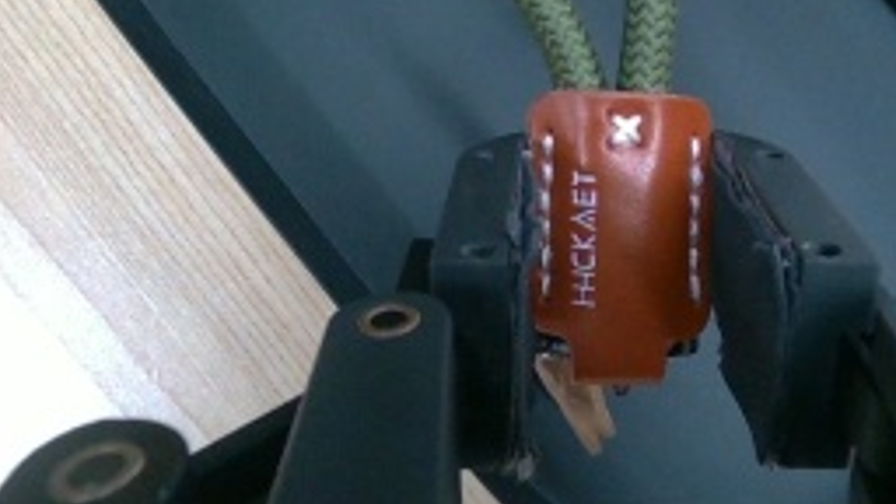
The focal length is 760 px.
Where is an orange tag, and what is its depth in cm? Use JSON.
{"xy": [621, 145], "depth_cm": 8.2}
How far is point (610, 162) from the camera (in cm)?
8.2
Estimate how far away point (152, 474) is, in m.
0.05
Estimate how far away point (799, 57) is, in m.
0.19
